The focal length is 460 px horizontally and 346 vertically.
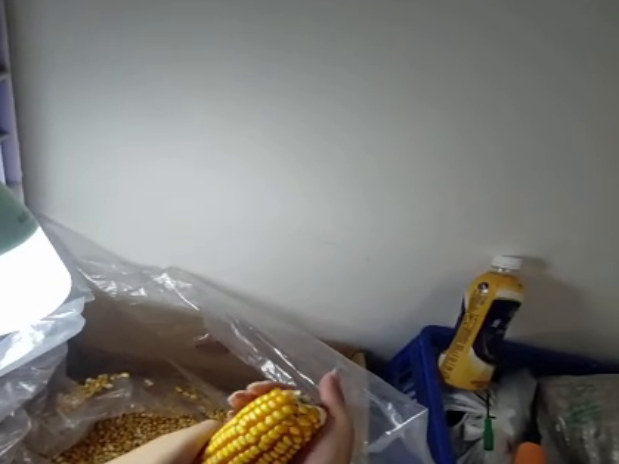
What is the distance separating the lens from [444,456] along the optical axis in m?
0.434

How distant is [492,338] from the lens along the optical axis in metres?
0.552

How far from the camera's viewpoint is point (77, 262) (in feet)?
1.887

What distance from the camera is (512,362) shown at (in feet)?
2.209

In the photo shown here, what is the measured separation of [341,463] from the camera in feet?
0.851

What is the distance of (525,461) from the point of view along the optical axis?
1.503 ft

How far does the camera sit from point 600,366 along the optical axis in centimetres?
67.8

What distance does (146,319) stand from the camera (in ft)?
1.944

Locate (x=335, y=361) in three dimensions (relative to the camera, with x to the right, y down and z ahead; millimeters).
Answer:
(28, 189, 485)

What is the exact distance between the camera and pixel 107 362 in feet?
2.195

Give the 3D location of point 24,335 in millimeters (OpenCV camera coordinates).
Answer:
(-220, 106, 331)

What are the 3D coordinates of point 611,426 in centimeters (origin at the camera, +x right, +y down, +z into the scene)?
(34.2, 29.3, 50.1)
